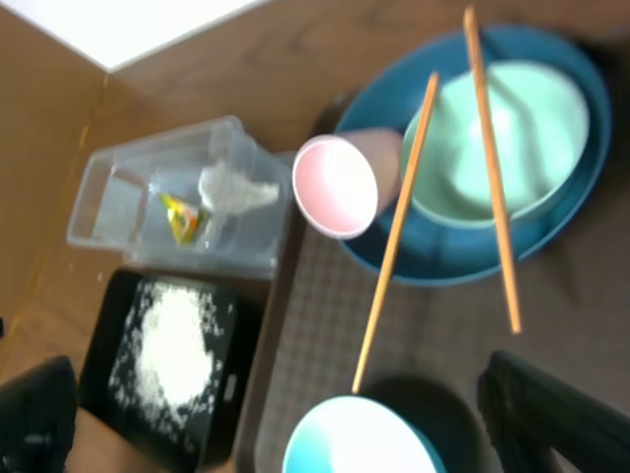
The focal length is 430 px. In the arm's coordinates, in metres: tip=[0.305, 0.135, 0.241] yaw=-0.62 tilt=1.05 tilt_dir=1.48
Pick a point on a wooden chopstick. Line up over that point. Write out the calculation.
Wooden chopstick: at (404, 196)
Going straight down, the gripper lands at: (536, 413)
Error right in the picture ≈ -0.041 m
Error up in the picture ≈ 0.144 m
Picture right, in the arm's axes = (cos(yaw), sin(yaw)) = (cos(-0.62), sin(-0.62)) = (0.814, -0.581)
Picture up, in the arm's axes = (-sin(yaw), cos(yaw)) = (0.581, 0.814)
Move = error right · picture right + error up · picture up = -0.041 · (0.814, -0.581) + 0.144 · (0.581, 0.814) = (0.050, 0.141) m
New position = tip + move = (0.305, 0.135) + (0.050, 0.141) = (0.355, 0.276) m
Distance to move = √(0.050² + 0.141²) = 0.150 m
Already lined up (within 0.02 m)? 0.150 ≥ 0.02, so no
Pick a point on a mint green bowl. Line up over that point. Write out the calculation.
Mint green bowl: at (540, 107)
Going straight down, the gripper lands at: (536, 413)
Error right in the picture ≈ 0.051 m
Error up in the picture ≈ 0.195 m
Picture right, in the arm's axes = (cos(yaw), sin(yaw)) = (cos(-0.62), sin(-0.62)) = (0.814, -0.581)
Picture up, in the arm's axes = (-sin(yaw), cos(yaw)) = (0.581, 0.814)
Move = error right · picture right + error up · picture up = 0.051 · (0.814, -0.581) + 0.195 · (0.581, 0.814) = (0.155, 0.129) m
New position = tip + move = (0.305, 0.135) + (0.155, 0.129) = (0.460, 0.264) m
Distance to move = √(0.155² + 0.129²) = 0.202 m
Already lined up (within 0.02 m)? 0.202 ≥ 0.02, so no
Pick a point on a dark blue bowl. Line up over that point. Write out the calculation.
Dark blue bowl: at (449, 255)
Going straight down, the gripper lands at: (536, 413)
Error right in the picture ≈ -0.036 m
Error up in the picture ≈ 0.113 m
Picture right, in the arm's axes = (cos(yaw), sin(yaw)) = (cos(-0.62), sin(-0.62)) = (0.814, -0.581)
Picture up, in the arm's axes = (-sin(yaw), cos(yaw)) = (0.581, 0.814)
Move = error right · picture right + error up · picture up = -0.036 · (0.814, -0.581) + 0.113 · (0.581, 0.814) = (0.036, 0.113) m
New position = tip + move = (0.305, 0.135) + (0.036, 0.113) = (0.341, 0.248) m
Distance to move = √(0.036² + 0.113²) = 0.119 m
Already lined up (within 0.02 m)? 0.119 ≥ 0.02, so no
